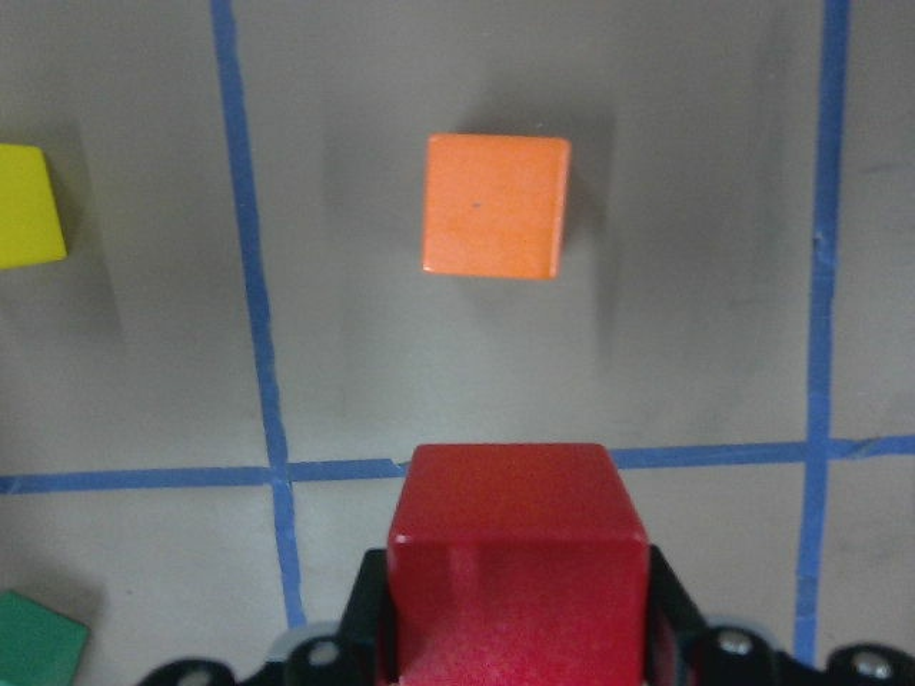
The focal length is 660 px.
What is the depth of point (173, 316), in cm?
30.2
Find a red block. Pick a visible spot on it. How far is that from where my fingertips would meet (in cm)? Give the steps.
Where the fingertips would meet: pixel (510, 587), depth ≈ 16.0 cm
Red block: pixel (519, 542), depth ≈ 12.7 cm
Forward = object depth - fingertip depth = 12.7 - 16.0 = -3.3 cm
Right of the fingertips ≈ -0.1 cm
Down from the fingertips ≈ -2.1 cm
Distance = sqrt(forward^2 + right^2 + down^2) = sqrt((-3.3)^2 + (-0.1)^2 + (-2.1)^2) = 3.9 cm
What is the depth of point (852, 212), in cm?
26.9
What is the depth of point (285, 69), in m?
0.275
